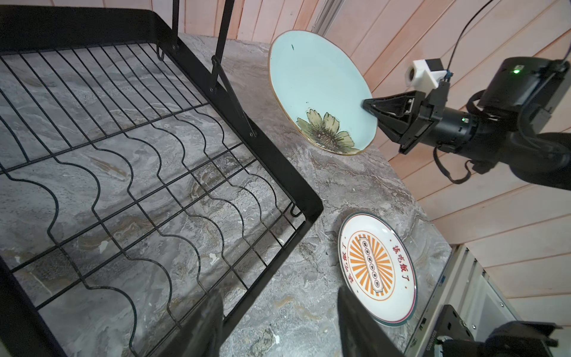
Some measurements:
distance from point (356, 279) to the black dish rack at pixel (287, 172)	203 mm.
distance from the mint floral plate at pixel (321, 89) to point (214, 217)	244 mm.
distance from point (292, 36) to point (401, 338)	481 mm.
distance from point (431, 65) to point (259, 292)	422 mm.
point (214, 217) distance from viewpoint	283 mm.
the black dish rack at pixel (287, 172) z distance from camera	310 mm.
farther of point (356, 279) and point (259, 292)	Point (356, 279).
deeper of the mint floral plate at pixel (321, 89) and point (392, 253)	Point (392, 253).
